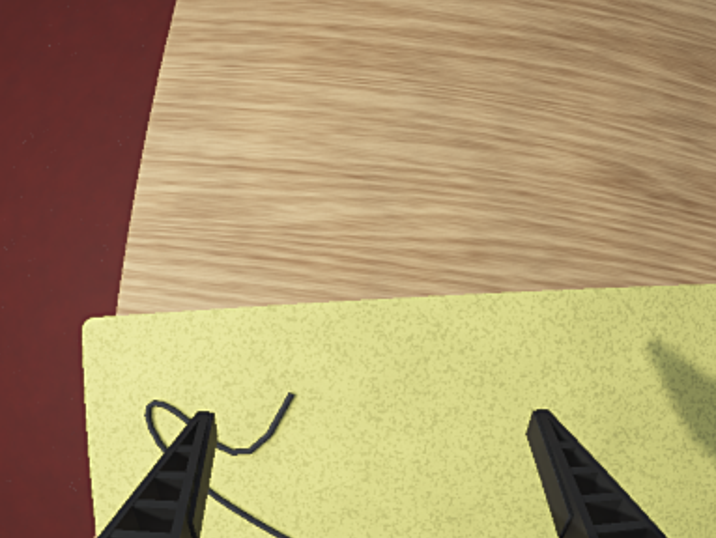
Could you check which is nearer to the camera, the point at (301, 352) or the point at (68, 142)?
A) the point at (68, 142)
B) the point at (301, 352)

B

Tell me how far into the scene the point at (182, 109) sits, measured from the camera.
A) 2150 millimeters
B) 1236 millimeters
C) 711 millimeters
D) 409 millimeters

D

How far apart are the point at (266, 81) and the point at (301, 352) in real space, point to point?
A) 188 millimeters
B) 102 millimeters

A

